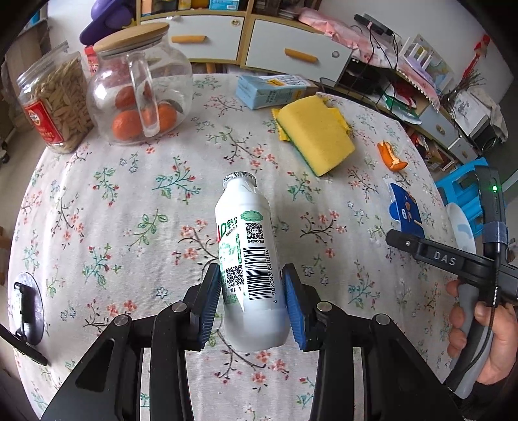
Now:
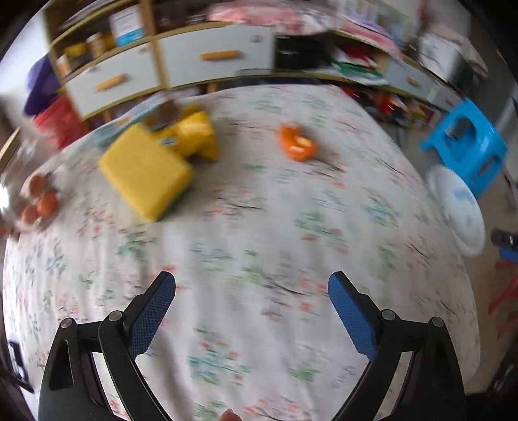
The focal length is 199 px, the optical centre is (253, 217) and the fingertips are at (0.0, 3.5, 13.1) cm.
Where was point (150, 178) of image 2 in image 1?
[332, 143]
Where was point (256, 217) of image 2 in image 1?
[376, 196]
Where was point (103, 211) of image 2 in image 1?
[260, 150]
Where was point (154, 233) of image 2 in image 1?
[316, 184]
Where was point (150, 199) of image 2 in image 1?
[332, 159]
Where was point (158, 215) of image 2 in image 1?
[325, 173]
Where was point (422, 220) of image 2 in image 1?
[444, 231]
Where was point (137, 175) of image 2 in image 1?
[323, 136]
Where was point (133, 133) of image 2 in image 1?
[315, 102]
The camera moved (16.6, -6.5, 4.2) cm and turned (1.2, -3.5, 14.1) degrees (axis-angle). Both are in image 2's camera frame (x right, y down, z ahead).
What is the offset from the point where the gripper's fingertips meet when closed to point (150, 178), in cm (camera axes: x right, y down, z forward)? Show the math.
Match in image 1: (332, 143)
Lens distortion: too large to triangulate
Estimated depth: about 15.1 cm
Right of the camera: about -8.8 cm
Down from the camera: about -3.3 cm
Offset = (right, down, depth) - fingertips = (-8.8, -3.3, 15.1) - (0.0, 3.5, 13.1) = (-8.8, -6.8, 2.0) cm
Between the fingers? no
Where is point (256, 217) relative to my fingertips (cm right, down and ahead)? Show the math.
Match in image 1: (376, 196)
Lens distortion: too large to triangulate
Estimated depth: about 17.8 cm
Right of the camera = (x - centre x) * depth / focal length = (256 - 253) * 17.8 / 199 = 0.3 cm
Down from the camera = (y - centre y) * depth / focal length = (217 - 217) * 17.8 / 199 = 0.0 cm
Offset = (right, down, depth) - fingertips = (0.3, 0.0, 17.8) - (0.0, 3.5, 13.1) = (0.3, -3.5, 4.7) cm
Between the fingers? no
